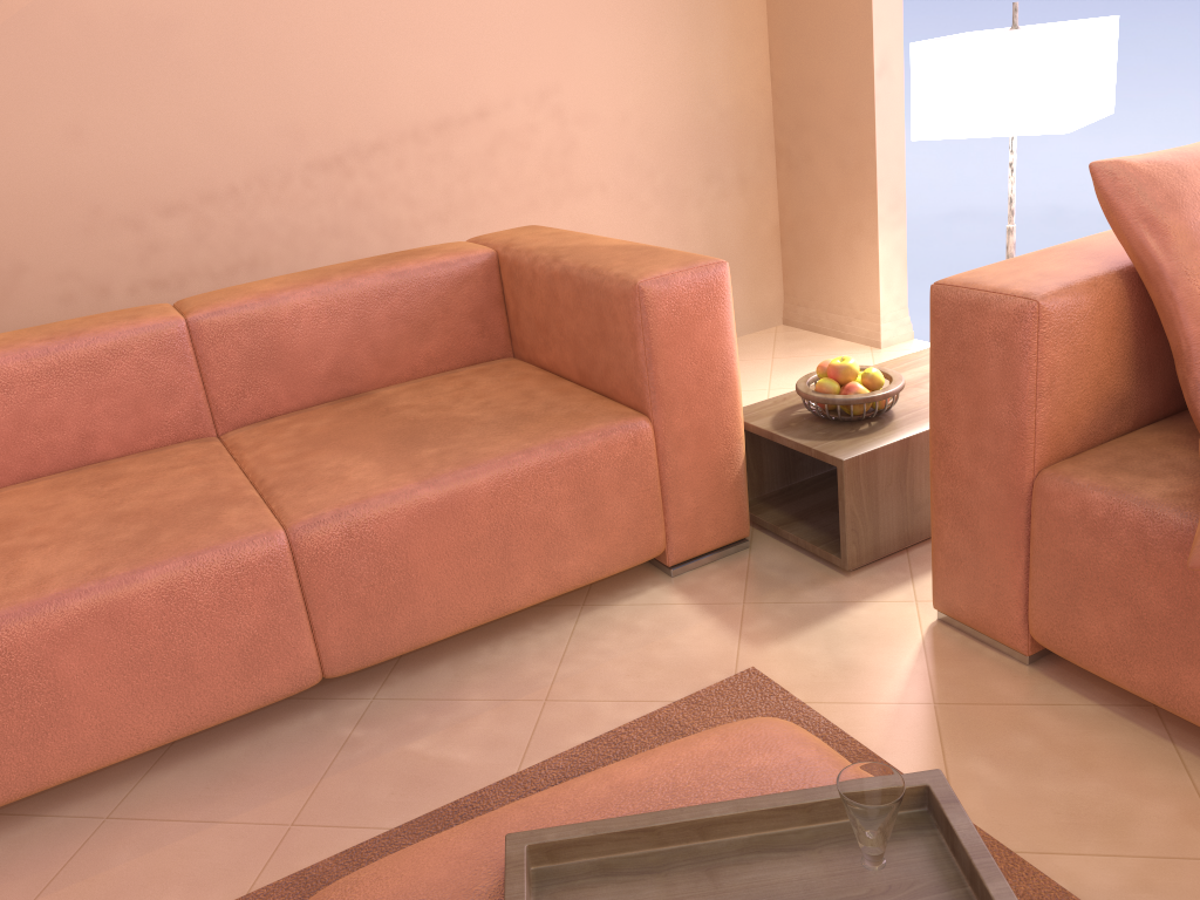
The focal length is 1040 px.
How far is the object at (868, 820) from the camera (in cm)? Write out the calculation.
Opposite edges: (847, 766), (882, 867)
True size ≈ 9.8 cm
Size in pixels = √((882 - 847)² + (867 - 766)²) = 107 px
Distance = focal length × true size / size in pixels = 1040 × 9.8 / 107 = 95.3 cm
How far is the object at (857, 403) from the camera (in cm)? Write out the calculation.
Opposite edges: (796, 392), (903, 388)
True size ≈ 23.9 cm
Size in pixels = √((903 - 796)² + (392 - 388)²) = 107 px
Distance = focal length × true size / size in pixels = 1040 × 23.9 / 107 = 232.3 cm
